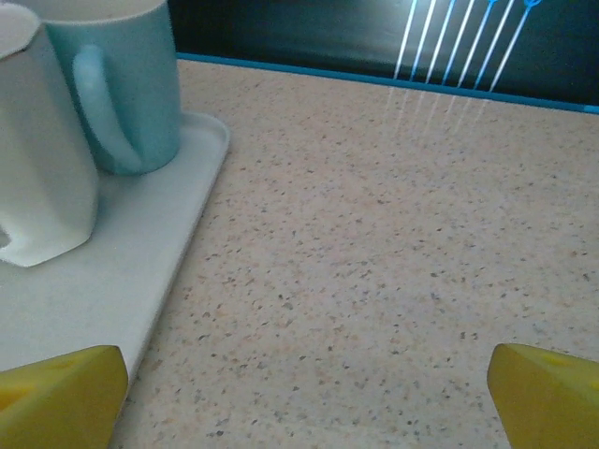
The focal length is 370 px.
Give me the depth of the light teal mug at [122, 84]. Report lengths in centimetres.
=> 19.9 centimeters
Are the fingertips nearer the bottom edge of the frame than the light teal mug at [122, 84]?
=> yes
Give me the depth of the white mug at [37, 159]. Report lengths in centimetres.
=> 15.8 centimeters
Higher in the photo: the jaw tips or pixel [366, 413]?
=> the jaw tips
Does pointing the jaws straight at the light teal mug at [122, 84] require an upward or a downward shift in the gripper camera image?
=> up
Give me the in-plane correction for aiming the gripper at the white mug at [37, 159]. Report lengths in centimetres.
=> left: 11.6 centimeters, then up: 2.9 centimeters
